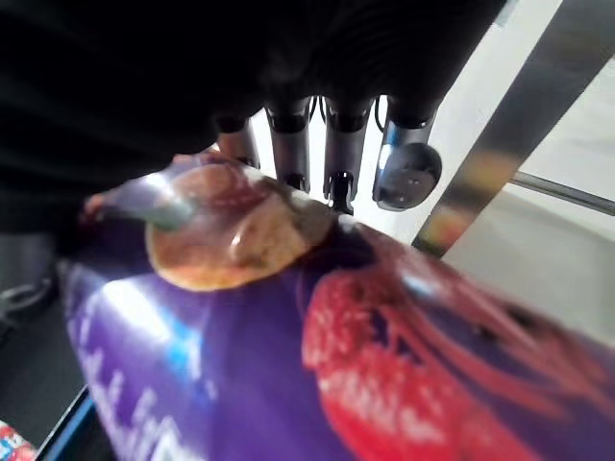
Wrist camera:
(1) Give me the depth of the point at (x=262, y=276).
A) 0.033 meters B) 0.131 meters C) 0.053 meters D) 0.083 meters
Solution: D
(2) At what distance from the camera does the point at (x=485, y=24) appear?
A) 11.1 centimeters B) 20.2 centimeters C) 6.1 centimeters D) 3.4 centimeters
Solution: C
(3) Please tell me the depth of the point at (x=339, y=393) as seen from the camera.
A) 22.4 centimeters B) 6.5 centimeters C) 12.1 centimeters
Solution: B
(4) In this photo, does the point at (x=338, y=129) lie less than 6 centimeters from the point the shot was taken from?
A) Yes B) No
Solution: B
